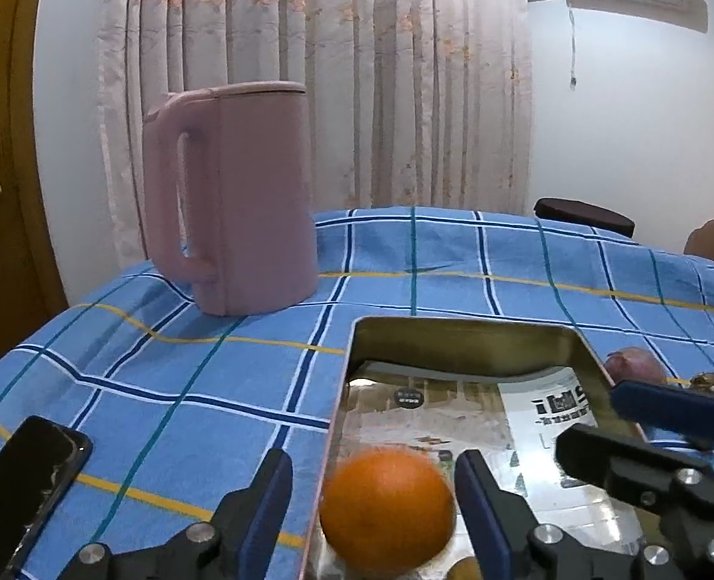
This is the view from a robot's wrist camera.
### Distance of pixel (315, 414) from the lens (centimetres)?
Maybe 22 centimetres.

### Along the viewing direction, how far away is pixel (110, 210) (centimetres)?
Depth: 73 centimetres.

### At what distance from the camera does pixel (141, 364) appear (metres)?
Estimated at 0.27 metres.

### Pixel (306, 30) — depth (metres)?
It's about 1.04 metres away.

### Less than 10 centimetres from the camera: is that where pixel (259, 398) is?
no

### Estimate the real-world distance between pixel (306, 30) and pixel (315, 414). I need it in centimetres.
Looks like 125 centimetres.

